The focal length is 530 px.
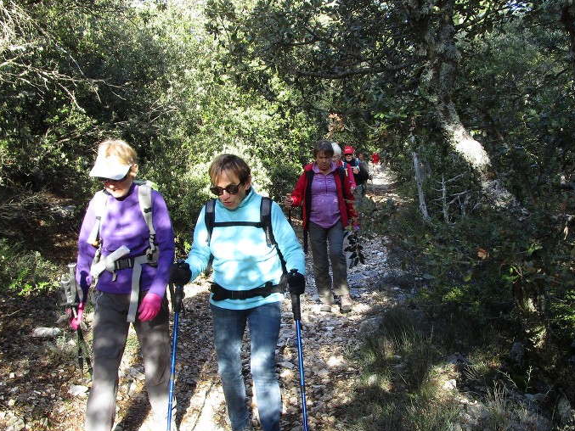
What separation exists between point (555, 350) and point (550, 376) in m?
0.27

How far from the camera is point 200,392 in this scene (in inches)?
215

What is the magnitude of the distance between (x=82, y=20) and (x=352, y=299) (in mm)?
6053

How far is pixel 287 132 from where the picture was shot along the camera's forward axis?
1279 centimetres

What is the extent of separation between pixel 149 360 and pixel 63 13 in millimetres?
5348

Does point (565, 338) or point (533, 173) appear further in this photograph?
point (565, 338)

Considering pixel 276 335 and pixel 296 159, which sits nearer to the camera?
pixel 276 335

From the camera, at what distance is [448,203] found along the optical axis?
16.2 ft

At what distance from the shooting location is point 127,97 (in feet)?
29.6

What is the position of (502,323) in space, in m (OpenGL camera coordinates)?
(2.68, -1.35, -6.44)

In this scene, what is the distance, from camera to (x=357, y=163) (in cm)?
753

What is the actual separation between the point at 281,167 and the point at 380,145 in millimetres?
7392

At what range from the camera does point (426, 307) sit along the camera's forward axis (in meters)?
6.80

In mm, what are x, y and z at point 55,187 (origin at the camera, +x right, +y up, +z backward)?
(-3685, 445, -8660)

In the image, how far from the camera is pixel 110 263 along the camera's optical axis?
3.88 m

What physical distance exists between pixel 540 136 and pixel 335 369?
3.30 m

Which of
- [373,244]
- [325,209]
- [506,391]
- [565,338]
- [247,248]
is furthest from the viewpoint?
[373,244]

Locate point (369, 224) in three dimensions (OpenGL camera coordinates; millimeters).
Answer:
(688, -73, -4342)

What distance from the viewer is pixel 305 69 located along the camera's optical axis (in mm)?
5318

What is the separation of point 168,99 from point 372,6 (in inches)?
205

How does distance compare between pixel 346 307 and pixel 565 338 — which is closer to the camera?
pixel 565 338

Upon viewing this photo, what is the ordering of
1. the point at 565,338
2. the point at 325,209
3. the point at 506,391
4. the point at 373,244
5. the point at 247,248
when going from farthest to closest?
the point at 373,244
the point at 325,209
the point at 565,338
the point at 506,391
the point at 247,248

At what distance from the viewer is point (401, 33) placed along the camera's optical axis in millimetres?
5069
